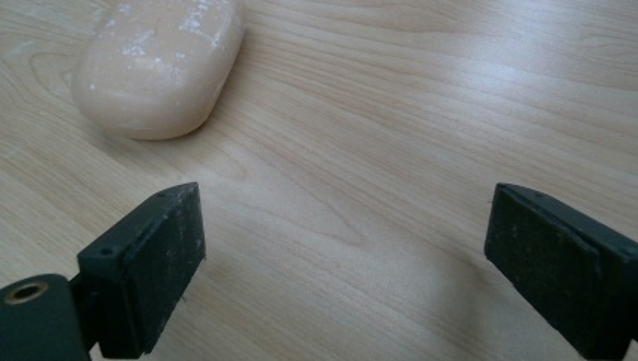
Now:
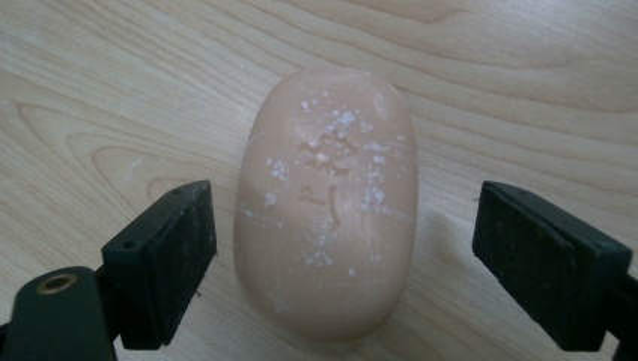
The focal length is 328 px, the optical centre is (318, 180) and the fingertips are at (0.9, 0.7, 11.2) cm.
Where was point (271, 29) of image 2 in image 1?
out of view
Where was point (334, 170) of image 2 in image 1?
[165, 8]
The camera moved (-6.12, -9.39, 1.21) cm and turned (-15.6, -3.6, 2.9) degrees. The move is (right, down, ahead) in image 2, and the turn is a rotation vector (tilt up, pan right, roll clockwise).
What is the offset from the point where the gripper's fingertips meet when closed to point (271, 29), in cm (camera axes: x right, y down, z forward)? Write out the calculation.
Same point in image 1: out of view, so can't triangulate
Depth ~ 14.6 cm
Right of the camera = (x - centre x) * depth / focal length = (271 - 318) * 14.6 / 328 = -2.1 cm
Down from the camera = (y - centre y) * depth / focal length = (29 - 180) * 14.6 / 328 = -6.7 cm
Offset = (right, down, depth) - fingertips = (-2.1, -6.7, 14.6) - (0.9, 0.7, 11.2) = (-3.0, -7.4, 3.4) cm
If I closed now, would that point be between the fingertips? no
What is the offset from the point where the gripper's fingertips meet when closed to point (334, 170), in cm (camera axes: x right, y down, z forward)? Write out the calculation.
Same point in image 1: (165, 8)
Lens distortion: small
Without the rotation = (165, 8) rotated by (15.6, 3.6, -2.9) degrees = (149, -110)
Parallax in y = -110 - 170 = -280 px
Pixels from centre = -110 - 180 = -290 px
Depth = (focal length * move down - pixels from centre * move ahead) / parallax = (328 * (-9.39) - (-290) * 1.21) / (-280) = (-3079.92 - (-350.9)) / (-280) = -2729.02 / (-280) = 9.7 cm
Right of the camera = (x - centre x) * depth / focal length = (334 - 318) * 9.7 / 328 = 0.5 cm
Down from the camera = (y - centre y) * depth / focal length = (170 - 180) * 9.7 / 328 = -0.3 cm
Offset = (right, down, depth) - fingertips = (0.5, -0.3, 9.7) - (0.9, 0.7, 11.2) = (-0.4, -1.0, -1.5) cm
If I closed now, would that point be between the fingertips? maybe
